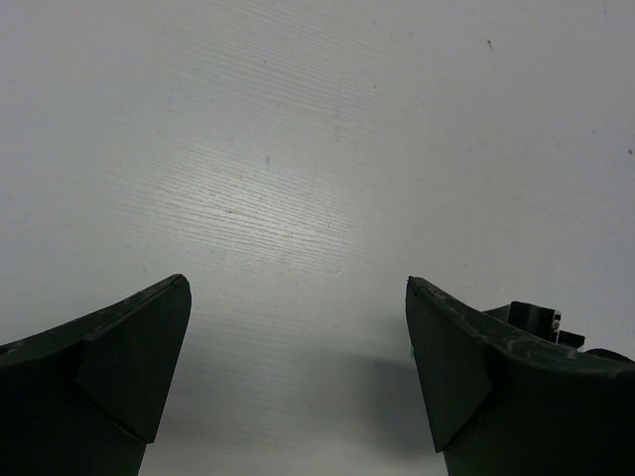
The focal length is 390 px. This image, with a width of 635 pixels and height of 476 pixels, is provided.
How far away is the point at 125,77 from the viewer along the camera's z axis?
285 millimetres

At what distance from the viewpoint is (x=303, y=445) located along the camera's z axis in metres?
0.299

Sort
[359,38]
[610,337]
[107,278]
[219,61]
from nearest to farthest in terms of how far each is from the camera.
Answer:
[107,278], [219,61], [359,38], [610,337]

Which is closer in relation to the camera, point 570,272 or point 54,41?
point 54,41

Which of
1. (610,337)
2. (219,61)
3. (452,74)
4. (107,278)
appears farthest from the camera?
(610,337)

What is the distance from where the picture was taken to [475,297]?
0.354m

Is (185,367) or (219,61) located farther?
(219,61)

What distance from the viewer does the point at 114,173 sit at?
0.278m

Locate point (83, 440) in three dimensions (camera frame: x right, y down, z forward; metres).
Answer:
(-0.047, 0.042, 0.081)

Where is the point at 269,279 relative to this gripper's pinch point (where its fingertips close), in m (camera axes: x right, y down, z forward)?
(-0.026, 0.012, 0.153)

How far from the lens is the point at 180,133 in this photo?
0.293 m

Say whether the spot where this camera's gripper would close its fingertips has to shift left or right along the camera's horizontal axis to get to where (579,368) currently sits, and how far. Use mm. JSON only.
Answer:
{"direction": "right", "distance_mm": 48}

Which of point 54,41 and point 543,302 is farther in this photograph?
point 543,302

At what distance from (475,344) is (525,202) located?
13.65 inches

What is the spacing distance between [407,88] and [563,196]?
0.198 m

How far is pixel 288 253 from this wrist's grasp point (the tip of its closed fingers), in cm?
16.0

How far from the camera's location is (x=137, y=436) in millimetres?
105

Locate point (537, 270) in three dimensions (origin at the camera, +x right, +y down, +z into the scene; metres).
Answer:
(0.221, 0.028, 0.377)

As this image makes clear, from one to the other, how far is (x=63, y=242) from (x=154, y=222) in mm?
61

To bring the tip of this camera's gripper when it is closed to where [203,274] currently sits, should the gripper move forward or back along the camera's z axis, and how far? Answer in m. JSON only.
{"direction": "forward", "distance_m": 0.140}

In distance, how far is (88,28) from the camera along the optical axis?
28.0 centimetres

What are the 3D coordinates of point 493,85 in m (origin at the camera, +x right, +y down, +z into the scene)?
(0.181, -0.154, 0.380)

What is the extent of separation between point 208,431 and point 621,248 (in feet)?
1.463

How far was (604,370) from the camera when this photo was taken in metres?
0.054

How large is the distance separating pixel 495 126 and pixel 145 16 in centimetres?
32.2

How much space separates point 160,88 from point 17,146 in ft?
0.342

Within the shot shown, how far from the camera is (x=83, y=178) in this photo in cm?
27.2
